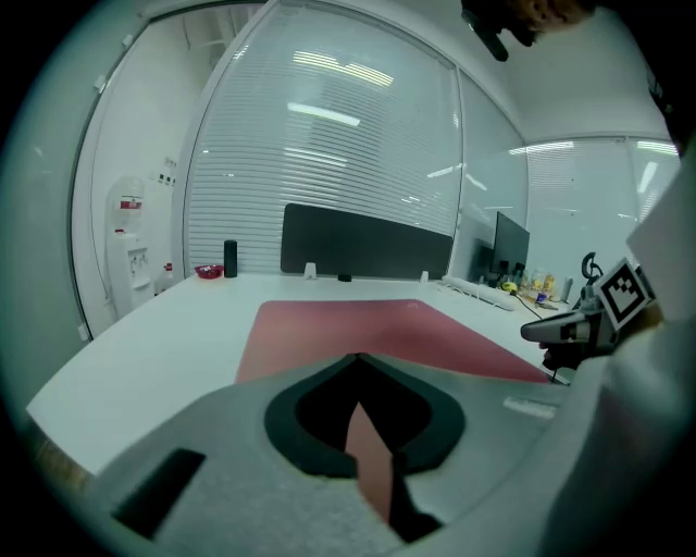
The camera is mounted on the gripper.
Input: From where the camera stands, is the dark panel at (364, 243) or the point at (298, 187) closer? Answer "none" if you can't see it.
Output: point at (298, 187)
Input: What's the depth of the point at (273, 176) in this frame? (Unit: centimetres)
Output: 48
